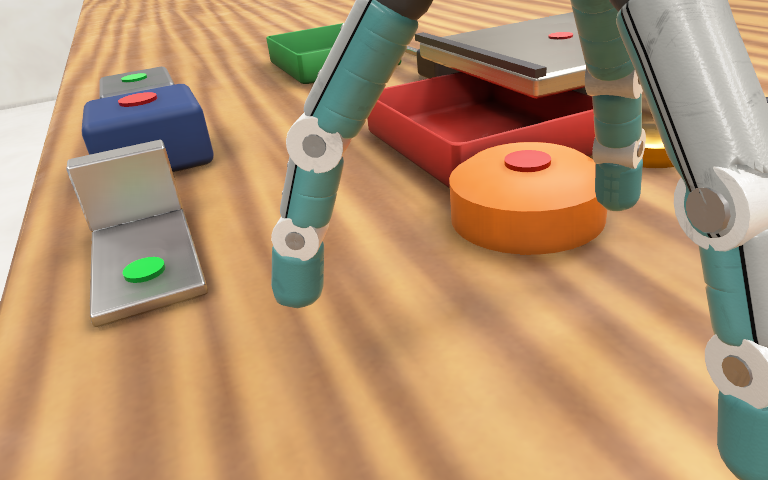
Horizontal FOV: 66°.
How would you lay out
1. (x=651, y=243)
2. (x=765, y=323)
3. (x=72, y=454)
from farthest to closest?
(x=651, y=243)
(x=72, y=454)
(x=765, y=323)

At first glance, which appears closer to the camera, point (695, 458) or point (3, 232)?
point (695, 458)

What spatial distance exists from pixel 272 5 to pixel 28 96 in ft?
11.702

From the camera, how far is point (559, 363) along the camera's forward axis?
24.2 centimetres

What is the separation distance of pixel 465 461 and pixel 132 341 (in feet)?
0.562

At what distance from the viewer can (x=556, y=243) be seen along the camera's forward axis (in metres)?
0.313

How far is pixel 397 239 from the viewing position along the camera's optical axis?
346 mm

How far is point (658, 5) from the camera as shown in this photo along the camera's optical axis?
0.377 ft

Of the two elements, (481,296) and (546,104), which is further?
(546,104)

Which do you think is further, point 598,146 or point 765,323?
point 598,146

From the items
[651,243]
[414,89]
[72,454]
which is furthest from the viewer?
[414,89]

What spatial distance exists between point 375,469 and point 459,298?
0.346 ft

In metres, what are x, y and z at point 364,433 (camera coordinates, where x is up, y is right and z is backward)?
(-0.072, -0.007, -0.220)

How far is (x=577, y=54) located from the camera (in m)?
0.441

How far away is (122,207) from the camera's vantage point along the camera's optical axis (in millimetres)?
376

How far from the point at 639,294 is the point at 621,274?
18 mm

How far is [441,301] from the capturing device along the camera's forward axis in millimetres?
288

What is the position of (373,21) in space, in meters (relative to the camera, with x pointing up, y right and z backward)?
(0.058, -0.003, -0.158)

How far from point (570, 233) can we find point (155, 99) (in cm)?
34.8

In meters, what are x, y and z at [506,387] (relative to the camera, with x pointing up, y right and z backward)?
(-0.058, 0.048, -0.233)

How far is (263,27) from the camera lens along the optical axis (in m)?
1.094

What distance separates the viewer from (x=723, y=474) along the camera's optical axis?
0.190 m

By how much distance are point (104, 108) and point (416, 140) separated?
0.254 metres
